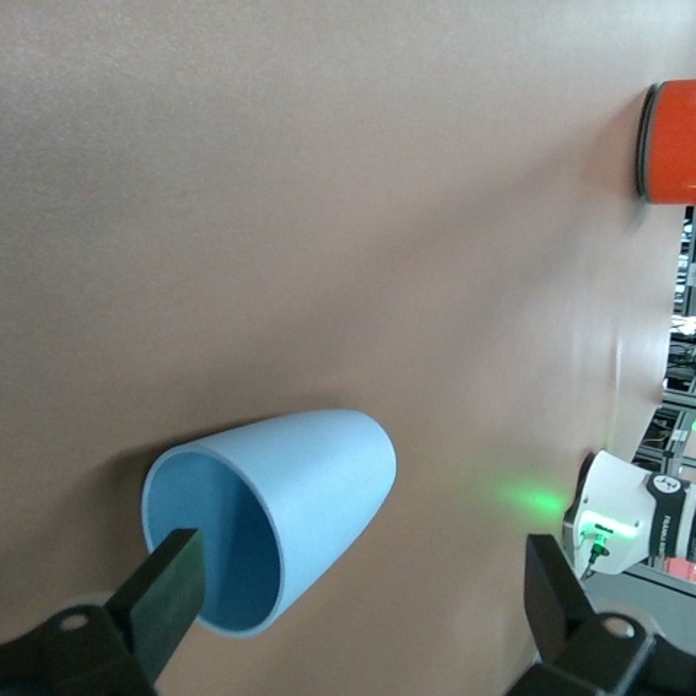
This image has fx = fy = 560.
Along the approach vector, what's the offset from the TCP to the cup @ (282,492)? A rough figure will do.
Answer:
5 cm in the pointing direction.
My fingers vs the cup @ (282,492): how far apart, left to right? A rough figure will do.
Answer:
Probably 3 cm left.
